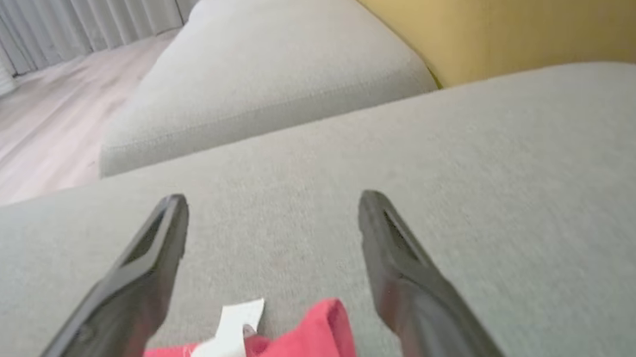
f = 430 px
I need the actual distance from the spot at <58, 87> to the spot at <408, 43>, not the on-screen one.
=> About 2758 millimetres, straight-line.
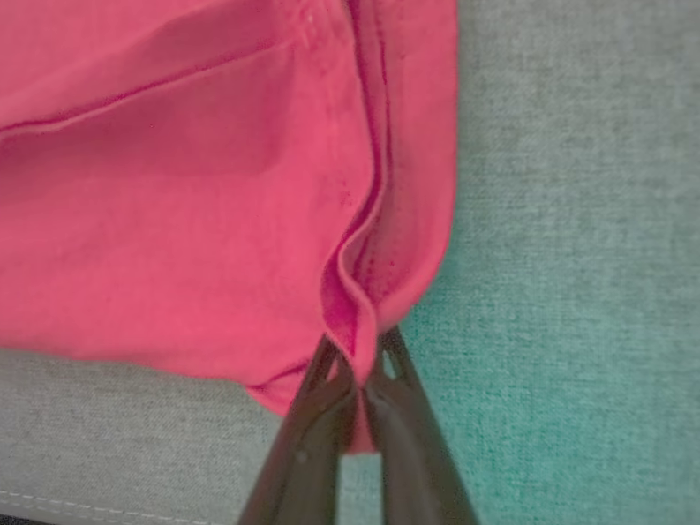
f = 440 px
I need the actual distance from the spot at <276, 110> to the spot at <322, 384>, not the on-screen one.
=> About 69 millimetres, straight-line.
